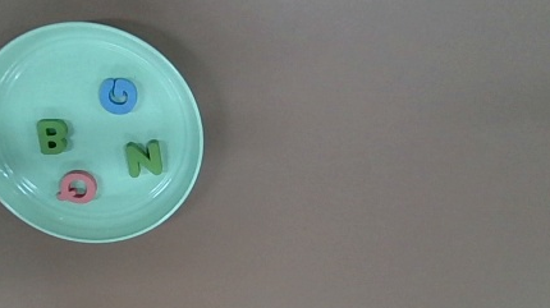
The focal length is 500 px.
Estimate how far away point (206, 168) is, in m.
0.460
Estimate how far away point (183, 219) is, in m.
0.482
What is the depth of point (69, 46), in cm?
40.8
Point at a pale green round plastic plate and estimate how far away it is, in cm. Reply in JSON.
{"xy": [47, 74], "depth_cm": 41.8}
